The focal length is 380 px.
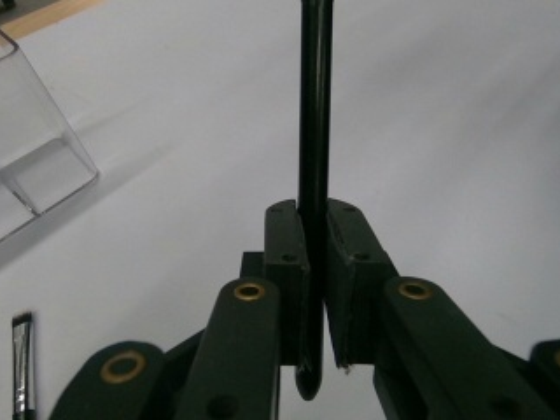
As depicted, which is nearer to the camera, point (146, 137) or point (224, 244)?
point (224, 244)

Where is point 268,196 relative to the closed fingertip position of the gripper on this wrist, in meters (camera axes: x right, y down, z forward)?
(-0.014, -0.015, 0.103)

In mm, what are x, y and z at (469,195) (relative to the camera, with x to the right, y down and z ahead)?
(104, -8, 209)

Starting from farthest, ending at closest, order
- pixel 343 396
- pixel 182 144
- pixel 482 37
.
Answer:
pixel 482 37, pixel 182 144, pixel 343 396

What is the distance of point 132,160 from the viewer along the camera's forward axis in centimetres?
24.1

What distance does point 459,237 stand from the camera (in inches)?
7.64

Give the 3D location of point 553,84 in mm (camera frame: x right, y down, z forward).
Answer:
(184, -84, 258)

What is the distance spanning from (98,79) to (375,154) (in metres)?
0.222

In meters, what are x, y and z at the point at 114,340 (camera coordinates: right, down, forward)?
(-0.076, 0.060, 0.172)

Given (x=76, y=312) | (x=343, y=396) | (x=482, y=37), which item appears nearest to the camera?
(x=343, y=396)

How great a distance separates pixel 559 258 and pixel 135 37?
347mm

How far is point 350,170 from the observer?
22.5 centimetres

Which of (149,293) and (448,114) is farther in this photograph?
(448,114)

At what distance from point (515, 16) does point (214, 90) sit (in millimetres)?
251

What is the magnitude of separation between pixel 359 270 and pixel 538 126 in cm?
22.5

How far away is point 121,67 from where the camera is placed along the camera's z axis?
0.997 ft

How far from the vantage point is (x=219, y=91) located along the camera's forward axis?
0.908ft

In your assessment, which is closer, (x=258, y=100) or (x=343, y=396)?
(x=343, y=396)

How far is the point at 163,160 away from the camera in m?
0.239

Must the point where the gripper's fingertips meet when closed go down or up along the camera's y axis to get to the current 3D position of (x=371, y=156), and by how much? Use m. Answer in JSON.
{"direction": "up", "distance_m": 0.040}

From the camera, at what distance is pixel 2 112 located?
0.172m

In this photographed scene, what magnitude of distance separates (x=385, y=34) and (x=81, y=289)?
0.939ft

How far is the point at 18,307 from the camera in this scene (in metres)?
0.185

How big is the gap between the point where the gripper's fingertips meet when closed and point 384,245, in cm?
9.3

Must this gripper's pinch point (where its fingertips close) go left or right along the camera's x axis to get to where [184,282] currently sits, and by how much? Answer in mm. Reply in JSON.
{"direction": "left", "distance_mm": 55}

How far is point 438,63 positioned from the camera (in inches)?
11.04

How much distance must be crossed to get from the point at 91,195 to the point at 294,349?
19.3 centimetres
